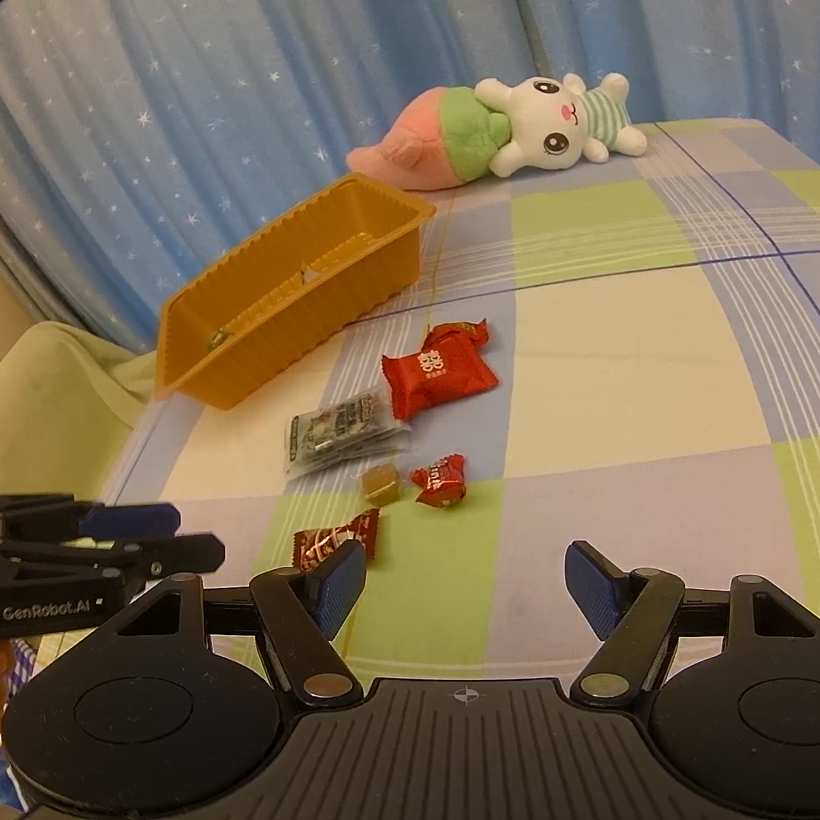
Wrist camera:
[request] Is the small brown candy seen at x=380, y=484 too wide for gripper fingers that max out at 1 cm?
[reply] yes
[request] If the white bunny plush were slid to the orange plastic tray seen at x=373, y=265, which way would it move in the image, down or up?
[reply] down
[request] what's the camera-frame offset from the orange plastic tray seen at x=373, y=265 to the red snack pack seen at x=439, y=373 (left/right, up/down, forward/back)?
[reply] right: 5.8 cm, down: 9.8 cm and back: 6.9 cm
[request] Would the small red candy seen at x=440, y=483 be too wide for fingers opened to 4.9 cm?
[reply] no
